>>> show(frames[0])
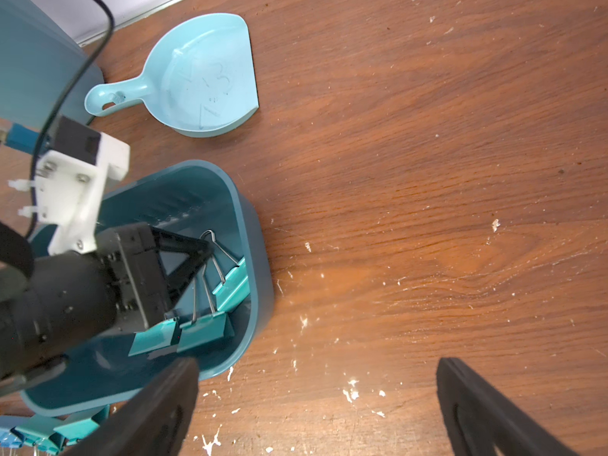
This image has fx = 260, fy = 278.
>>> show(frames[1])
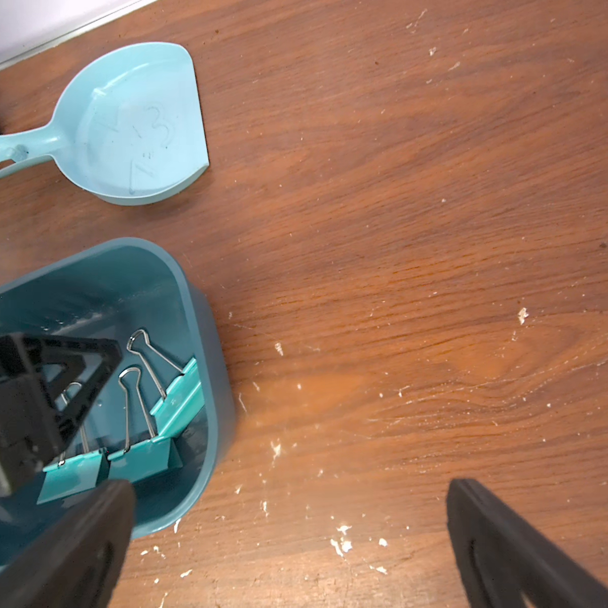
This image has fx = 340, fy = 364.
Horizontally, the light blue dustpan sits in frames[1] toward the left.
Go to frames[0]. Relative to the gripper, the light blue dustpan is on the left.
